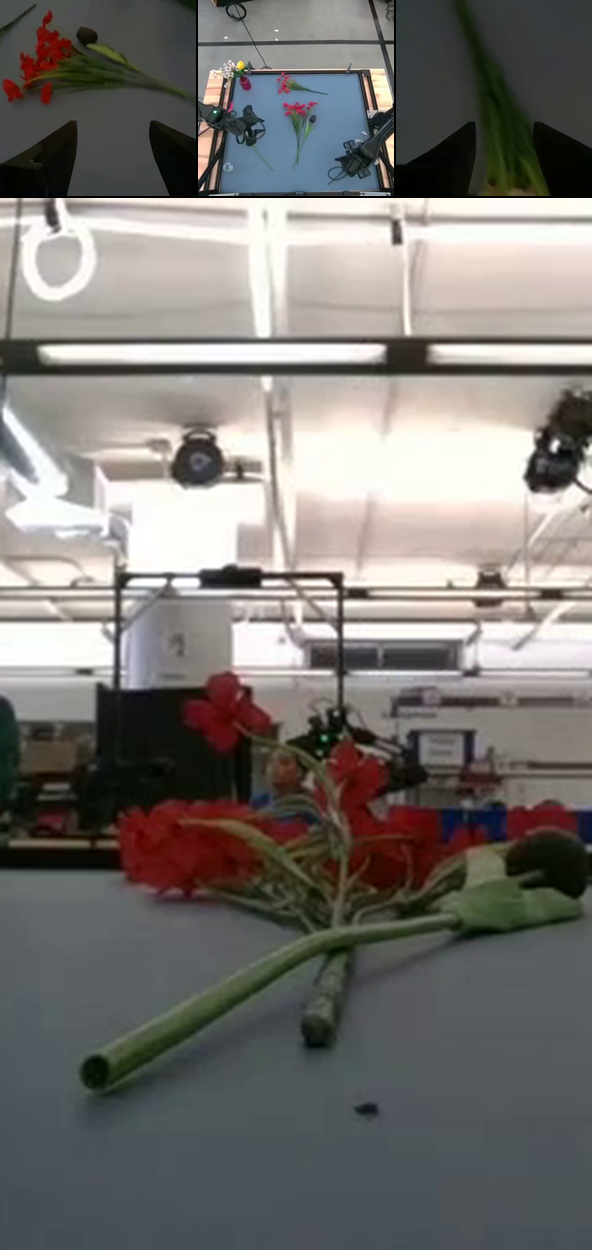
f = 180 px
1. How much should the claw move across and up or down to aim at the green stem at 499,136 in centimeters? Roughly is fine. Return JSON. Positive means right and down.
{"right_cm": 0, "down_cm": 3}
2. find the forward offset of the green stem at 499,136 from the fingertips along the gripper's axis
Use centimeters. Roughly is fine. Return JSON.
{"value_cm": 4}
